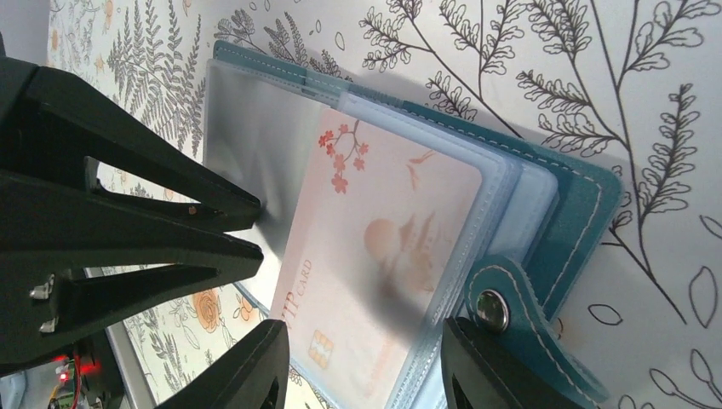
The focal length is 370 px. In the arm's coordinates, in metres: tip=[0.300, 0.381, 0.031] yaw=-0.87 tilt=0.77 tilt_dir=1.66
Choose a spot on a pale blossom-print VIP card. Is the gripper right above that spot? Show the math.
Pale blossom-print VIP card: pixel (389, 192)
Where the gripper would land: (389, 328)
Offset right in the picture ≈ 0.002 m
Offset up in the picture ≈ 0.038 m
Picture right, in the arm's axes = (cos(yaw), sin(yaw)) = (cos(-0.87), sin(-0.87)) = (0.645, -0.764)
Picture up, in the arm's axes = (-sin(yaw), cos(yaw)) = (0.764, 0.645)
Move = offset right * picture right + offset up * picture up = 0.002 * (0.645, -0.764) + 0.038 * (0.764, 0.645) = (0.030, 0.023) m
New position = tip + move = (0.300, 0.381) + (0.030, 0.023) = (0.330, 0.404) m
Length of the move = sqrt(0.030^2 + 0.023^2) = 0.038 m
Lined up (within 0.02 m)? 0.038 >= 0.02, so no
